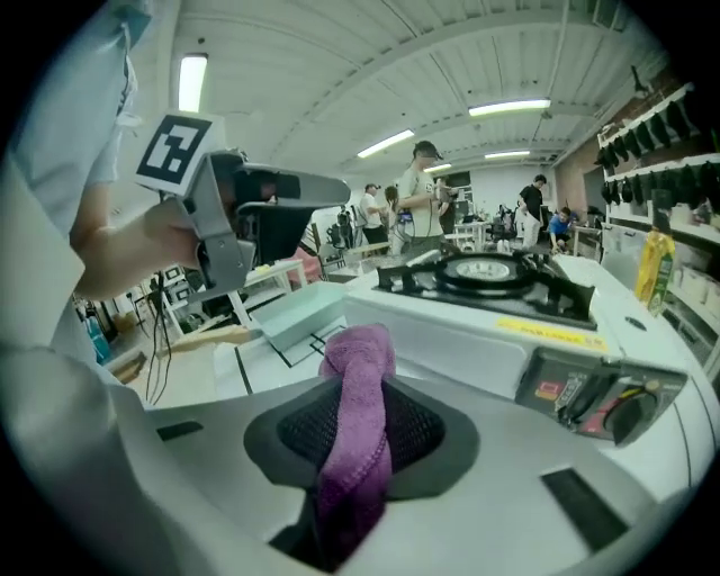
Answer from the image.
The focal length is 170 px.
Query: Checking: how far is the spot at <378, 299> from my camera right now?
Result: 7 inches.
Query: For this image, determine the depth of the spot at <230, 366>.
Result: 9 inches.
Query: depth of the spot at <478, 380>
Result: 5 inches.
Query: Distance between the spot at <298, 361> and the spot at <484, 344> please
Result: 9 inches.
